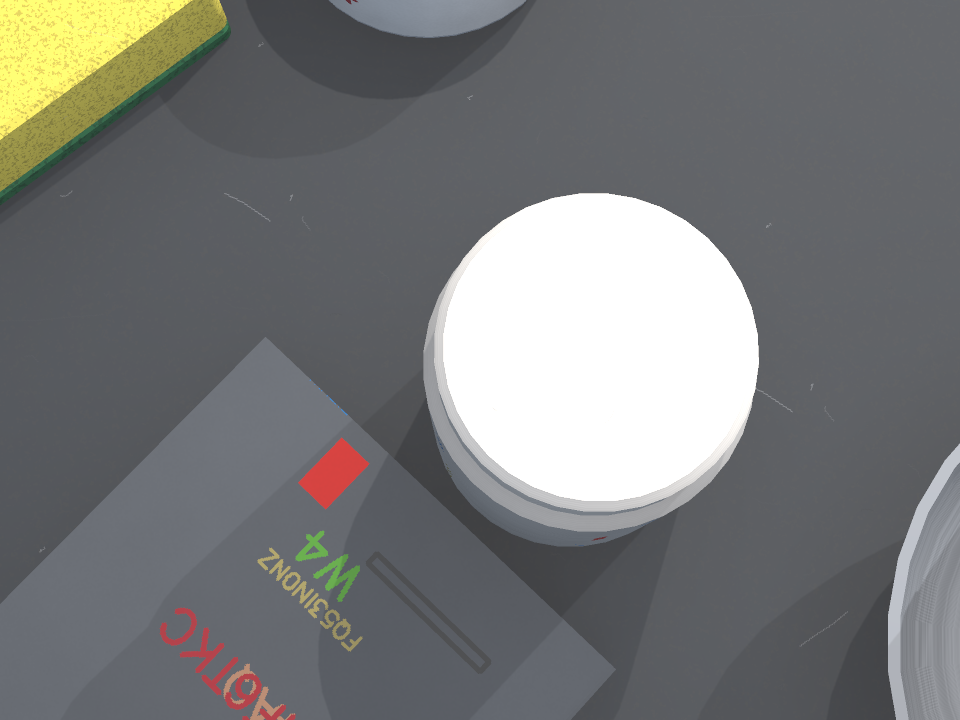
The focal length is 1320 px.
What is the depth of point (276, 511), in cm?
34.8
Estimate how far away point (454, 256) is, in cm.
38.0
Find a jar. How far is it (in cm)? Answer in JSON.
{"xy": [589, 368], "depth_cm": 27.7}
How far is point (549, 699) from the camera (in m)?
0.34
